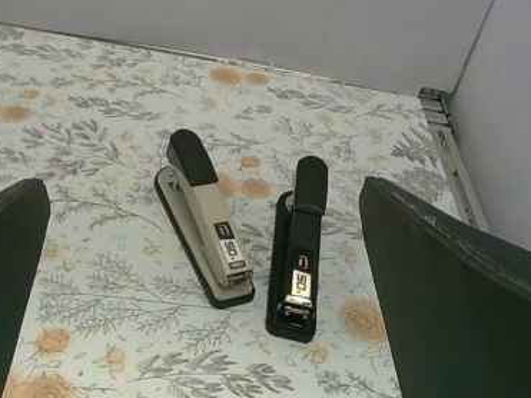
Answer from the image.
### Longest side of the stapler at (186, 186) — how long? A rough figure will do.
0.15 m

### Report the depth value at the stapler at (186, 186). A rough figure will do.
0.47 m

